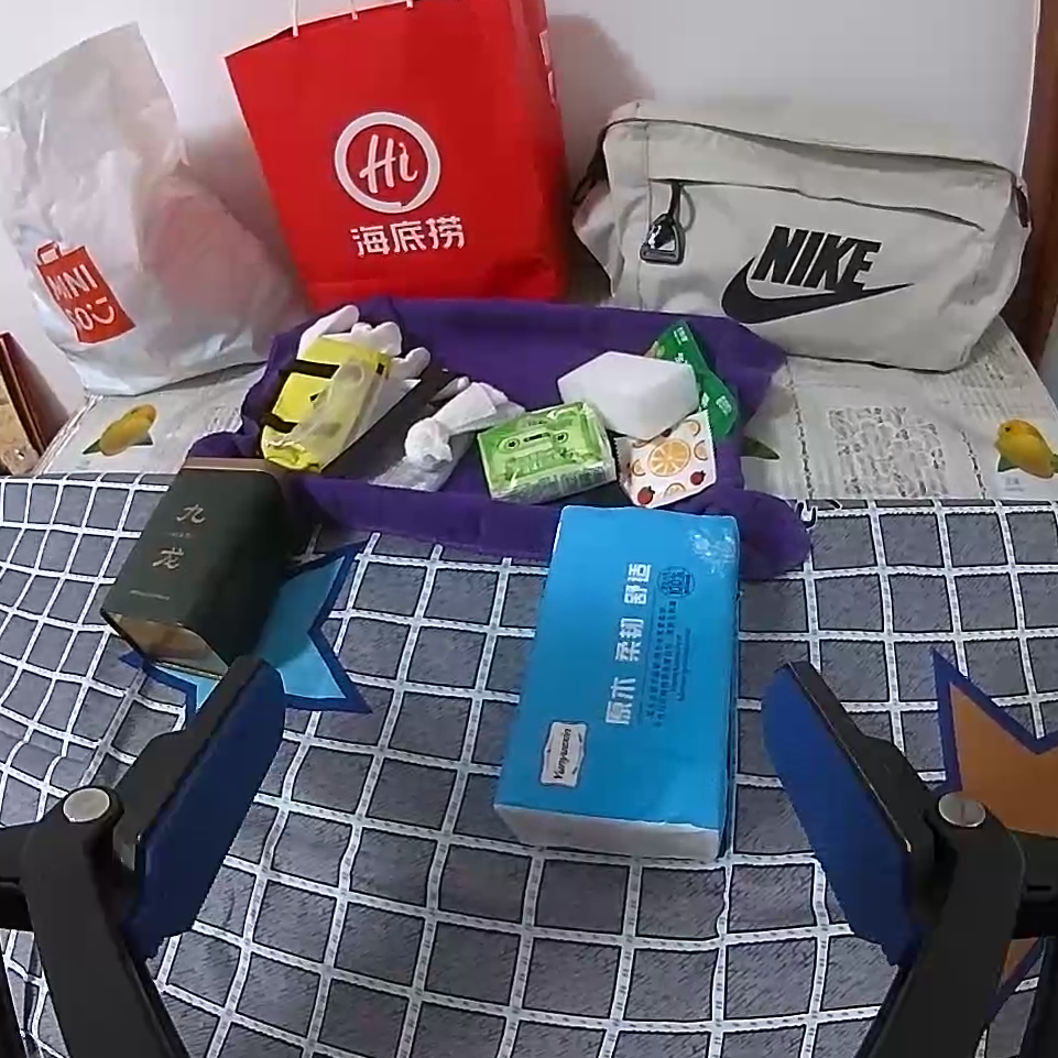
<question>Does a push to the left in the image carry the white sponge block at [632, 391] away from or toward the yellow pouch?</question>
<answer>toward</answer>
<question>Which way should the dark green tin at [192, 573] slide to reach the nearer side edge of the photo, right or left?</question>
<answer>left</answer>
<question>If the camera turned toward the dark green tin at [192, 573] and badly overshot, from which edge of the view would the dark green tin at [192, 573] leave, left or right?</question>
<answer>right</answer>
<question>Suppose the image is cut in two down the middle and only the right piece is saved. Is the yellow pouch in the saved piece?</question>
<answer>no</answer>
